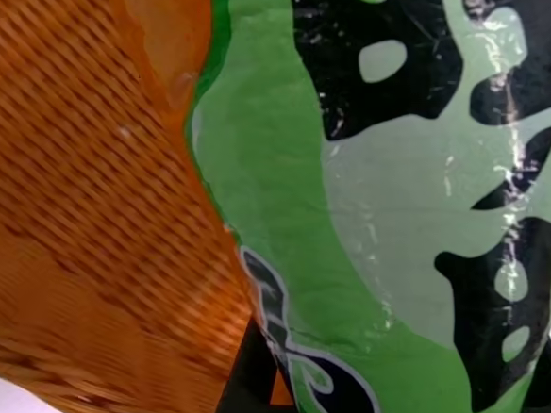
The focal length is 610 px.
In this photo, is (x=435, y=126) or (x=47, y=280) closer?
(x=435, y=126)

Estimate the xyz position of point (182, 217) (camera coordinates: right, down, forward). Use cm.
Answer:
(-4.4, 0.6, 29.6)

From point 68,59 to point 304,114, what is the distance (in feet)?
0.829

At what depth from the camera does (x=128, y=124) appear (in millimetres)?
292

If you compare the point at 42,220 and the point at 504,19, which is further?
the point at 42,220

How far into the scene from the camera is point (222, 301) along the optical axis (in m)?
0.298

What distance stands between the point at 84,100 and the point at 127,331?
0.347 ft

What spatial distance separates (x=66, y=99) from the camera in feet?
0.926

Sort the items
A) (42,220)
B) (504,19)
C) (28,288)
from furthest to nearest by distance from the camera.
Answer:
(42,220), (28,288), (504,19)

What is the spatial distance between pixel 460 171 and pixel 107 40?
26.3 centimetres

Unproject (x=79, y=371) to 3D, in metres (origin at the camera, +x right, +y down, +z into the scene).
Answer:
(-0.062, 0.053, 0.198)

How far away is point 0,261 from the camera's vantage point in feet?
0.763

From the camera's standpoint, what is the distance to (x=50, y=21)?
28.1 cm

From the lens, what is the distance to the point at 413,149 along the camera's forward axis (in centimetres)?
5.4

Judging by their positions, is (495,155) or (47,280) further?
(47,280)

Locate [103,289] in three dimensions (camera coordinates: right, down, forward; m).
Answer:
(-0.076, 0.037, 0.277)

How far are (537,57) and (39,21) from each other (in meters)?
0.268

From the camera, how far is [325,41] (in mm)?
52

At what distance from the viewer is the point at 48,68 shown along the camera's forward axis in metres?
0.280

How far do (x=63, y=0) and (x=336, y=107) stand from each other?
263mm

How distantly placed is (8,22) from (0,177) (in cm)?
6.7

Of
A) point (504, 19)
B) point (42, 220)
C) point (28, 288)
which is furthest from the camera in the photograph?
point (42, 220)

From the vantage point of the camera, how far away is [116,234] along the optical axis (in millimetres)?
283
